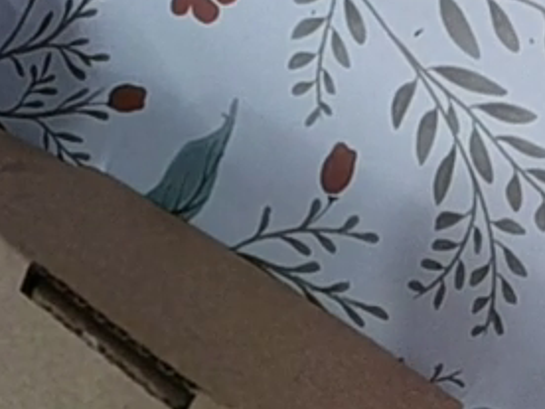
**closest to cam between the spot at (103,354) and the spot at (500,214)?**
the spot at (103,354)

**closest to cam between the spot at (336,400) and the spot at (358,283)?**
the spot at (336,400)

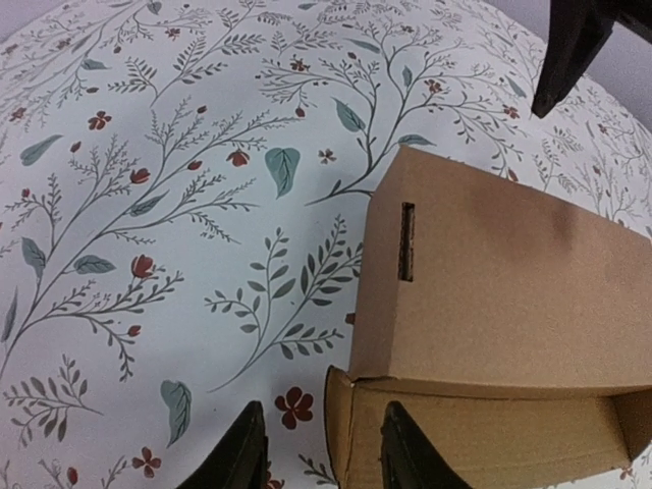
**closest to cam between the spot at (365,446) and the spot at (230,112)?**
the spot at (365,446)

**closest to cam between the spot at (594,245) and the spot at (432,297)?**
the spot at (432,297)

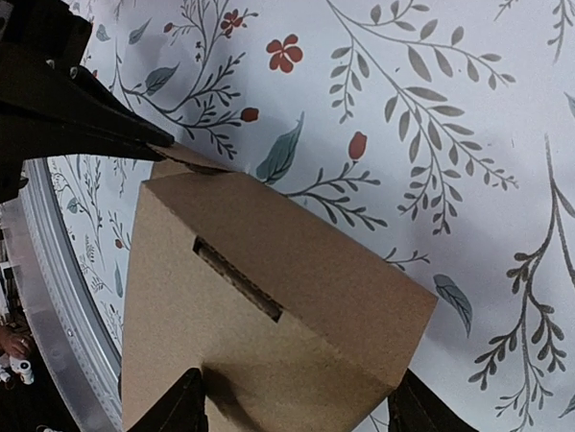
**closest to cam between the spot at (432,286) and the spot at (491,54)?**
the spot at (491,54)

**closest to cam between the spot at (104,332) and the spot at (465,273)?**
the spot at (465,273)

